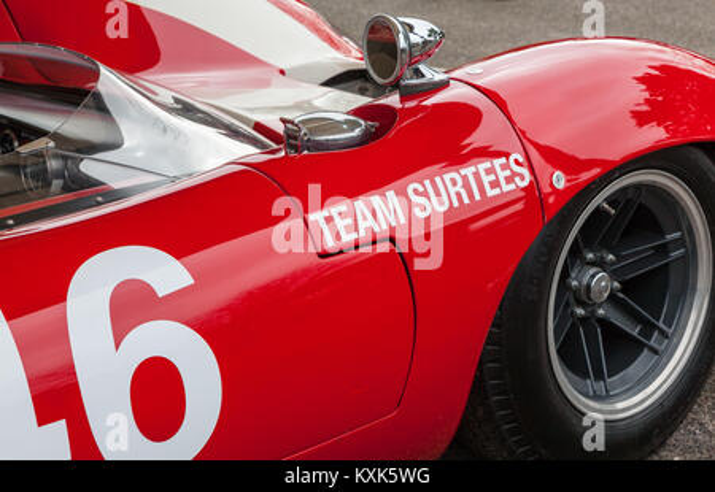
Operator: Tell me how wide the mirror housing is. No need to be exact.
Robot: 0.1 m
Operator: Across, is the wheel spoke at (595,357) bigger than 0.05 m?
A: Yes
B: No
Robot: B: No
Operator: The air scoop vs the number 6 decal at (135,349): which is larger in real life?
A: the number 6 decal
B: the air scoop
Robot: A: the number 6 decal
